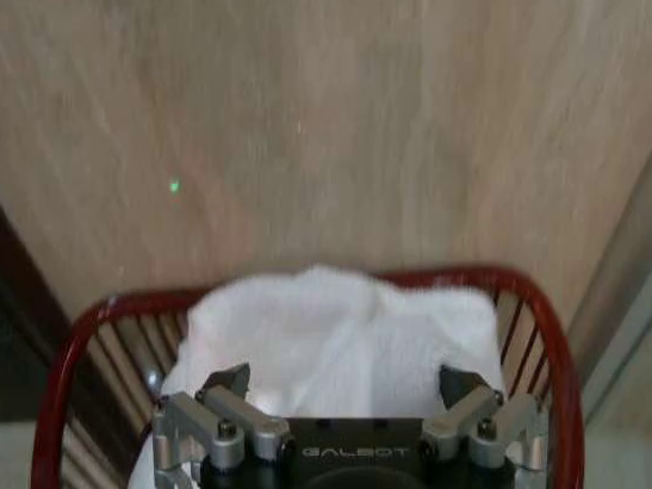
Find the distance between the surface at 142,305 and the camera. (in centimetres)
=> It's 37.1 cm away.
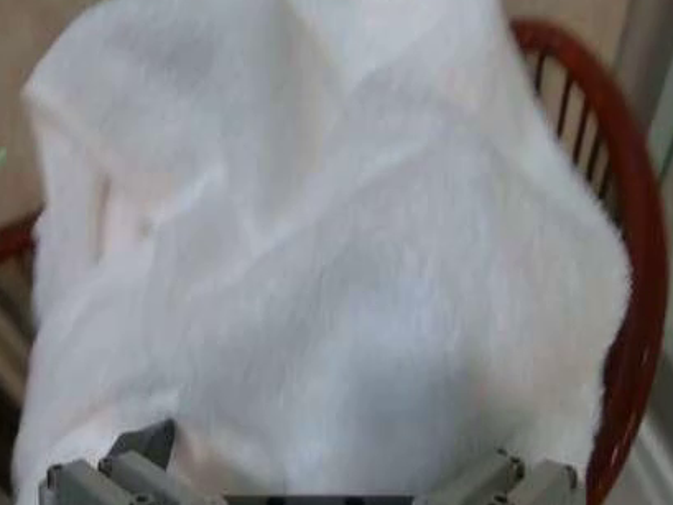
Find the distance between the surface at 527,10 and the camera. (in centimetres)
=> It's 37.4 cm away.
